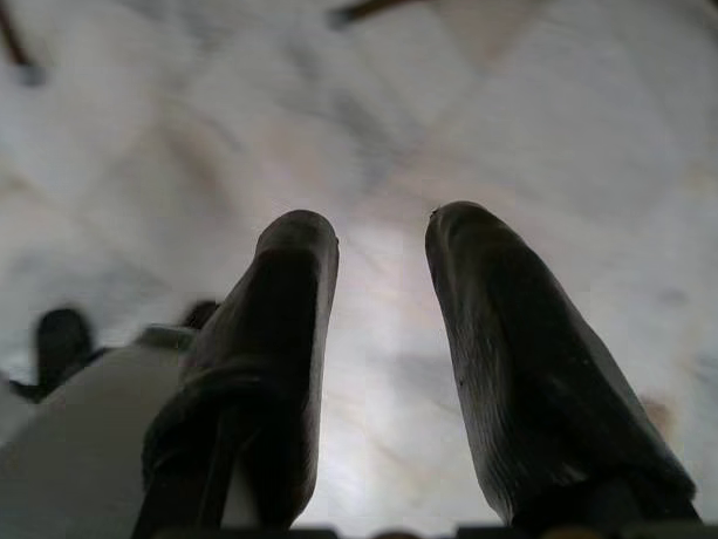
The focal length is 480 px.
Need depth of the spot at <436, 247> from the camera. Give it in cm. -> 9.9 centimetres
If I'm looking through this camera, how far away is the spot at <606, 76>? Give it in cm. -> 75.3 centimetres
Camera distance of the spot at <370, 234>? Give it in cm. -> 64.6 centimetres
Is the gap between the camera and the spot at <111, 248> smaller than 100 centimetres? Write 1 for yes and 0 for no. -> 1
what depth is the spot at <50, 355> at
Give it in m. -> 0.574 metres
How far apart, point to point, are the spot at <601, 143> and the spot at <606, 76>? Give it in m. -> 0.111 metres
